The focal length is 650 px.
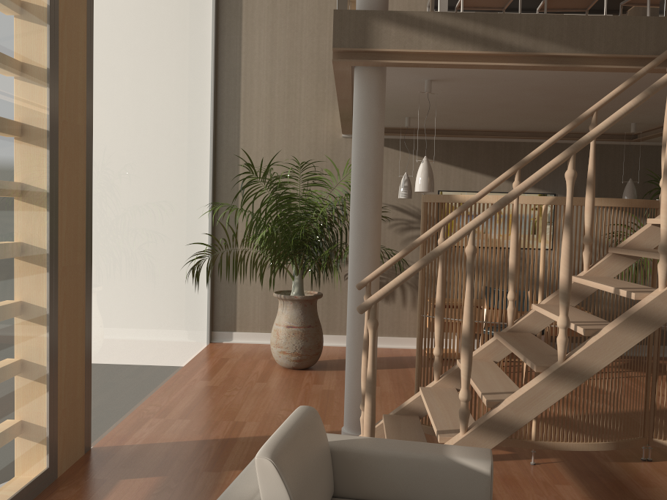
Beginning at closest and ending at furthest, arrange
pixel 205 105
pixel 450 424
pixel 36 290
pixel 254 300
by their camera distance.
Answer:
pixel 450 424 → pixel 36 290 → pixel 205 105 → pixel 254 300

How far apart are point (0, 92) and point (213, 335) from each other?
15.9ft

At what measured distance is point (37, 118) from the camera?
10.7 ft

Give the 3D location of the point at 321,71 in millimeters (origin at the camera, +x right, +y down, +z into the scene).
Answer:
(-139, -1999, 7284)

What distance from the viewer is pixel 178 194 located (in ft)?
19.5

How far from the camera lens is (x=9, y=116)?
3.00 meters

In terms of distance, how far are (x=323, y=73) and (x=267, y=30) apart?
2.59 feet

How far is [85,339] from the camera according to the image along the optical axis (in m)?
3.91

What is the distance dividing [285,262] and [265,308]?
152 cm

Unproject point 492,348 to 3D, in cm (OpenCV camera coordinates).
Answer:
(92, 57, 376)

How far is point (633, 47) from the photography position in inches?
149

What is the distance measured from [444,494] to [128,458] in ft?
7.25

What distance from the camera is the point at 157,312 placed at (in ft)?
17.8

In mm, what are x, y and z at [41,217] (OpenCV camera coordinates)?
(-1490, -164, 3326)

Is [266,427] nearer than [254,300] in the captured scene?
Yes

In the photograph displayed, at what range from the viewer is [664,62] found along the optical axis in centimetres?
383

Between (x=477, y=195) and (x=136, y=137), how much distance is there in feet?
8.35

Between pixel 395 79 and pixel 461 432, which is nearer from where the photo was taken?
pixel 461 432

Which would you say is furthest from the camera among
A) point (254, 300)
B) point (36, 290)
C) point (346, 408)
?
point (254, 300)

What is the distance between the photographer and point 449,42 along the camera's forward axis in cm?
382

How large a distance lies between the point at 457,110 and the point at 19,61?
3900mm

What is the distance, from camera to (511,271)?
148 inches

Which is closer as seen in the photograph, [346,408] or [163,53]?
[346,408]
